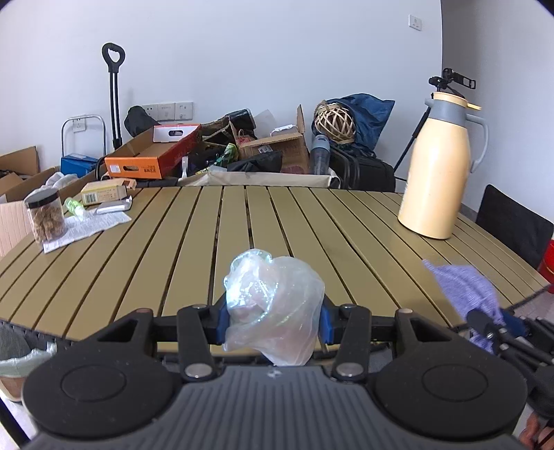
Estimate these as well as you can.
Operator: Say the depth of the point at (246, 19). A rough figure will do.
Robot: 0.92 m
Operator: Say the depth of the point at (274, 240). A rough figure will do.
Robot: 0.45 m
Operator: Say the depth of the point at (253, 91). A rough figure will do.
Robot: 1.10 m
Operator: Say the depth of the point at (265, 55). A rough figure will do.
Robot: 1.02 m
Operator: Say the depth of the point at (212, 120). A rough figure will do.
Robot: 1.13 m
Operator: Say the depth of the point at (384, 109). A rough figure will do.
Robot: 1.02 m
